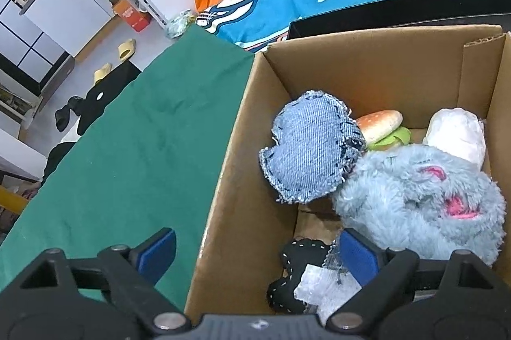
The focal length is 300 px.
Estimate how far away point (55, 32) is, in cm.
184.3
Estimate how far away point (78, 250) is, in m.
0.341
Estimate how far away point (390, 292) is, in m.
0.069
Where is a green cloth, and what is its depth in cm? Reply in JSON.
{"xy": [142, 172], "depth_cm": 34.4}
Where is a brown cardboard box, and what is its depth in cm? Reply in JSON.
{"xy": [417, 71], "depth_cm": 15.0}
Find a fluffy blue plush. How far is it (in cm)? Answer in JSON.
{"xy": [417, 197], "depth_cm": 12.2}
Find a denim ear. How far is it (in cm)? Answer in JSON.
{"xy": [320, 144], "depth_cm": 14.6}
